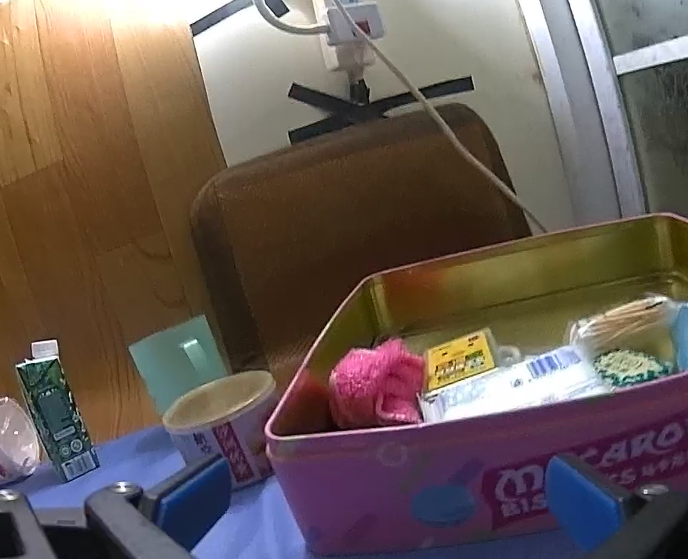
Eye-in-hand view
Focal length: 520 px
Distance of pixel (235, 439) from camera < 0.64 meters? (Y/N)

Y.

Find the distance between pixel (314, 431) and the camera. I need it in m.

0.292 meters.

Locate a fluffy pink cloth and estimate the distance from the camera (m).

(374, 382), 0.304 meters

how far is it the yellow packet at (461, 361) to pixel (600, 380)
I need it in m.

0.113 meters.

